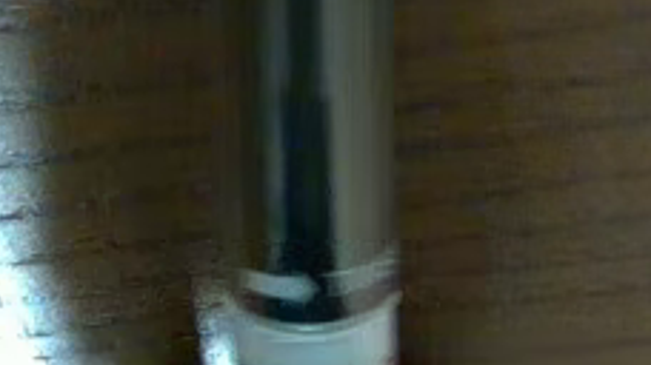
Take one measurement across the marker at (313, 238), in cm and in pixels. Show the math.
Actual size ≈ 1.5 cm
Edge pixels: (226, 242), (394, 235)
Size in the image = sqrt((394 - 226)^2 + (242 - 235)^2) = 168 px
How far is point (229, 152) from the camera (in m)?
0.083
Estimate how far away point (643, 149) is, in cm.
9.0
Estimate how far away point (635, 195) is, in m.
0.092
